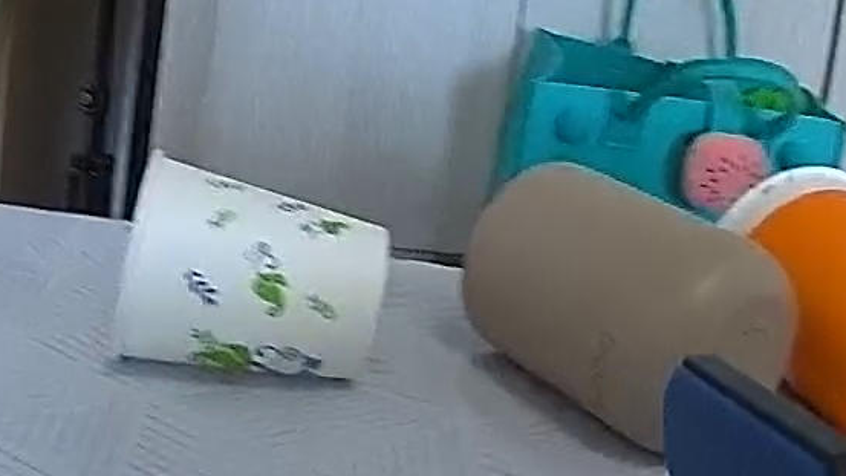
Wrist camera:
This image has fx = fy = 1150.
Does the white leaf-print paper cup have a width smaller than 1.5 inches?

No

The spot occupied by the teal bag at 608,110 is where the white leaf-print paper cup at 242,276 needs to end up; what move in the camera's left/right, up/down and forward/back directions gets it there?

10.8 inches right, 1.8 inches up, 22.1 inches forward

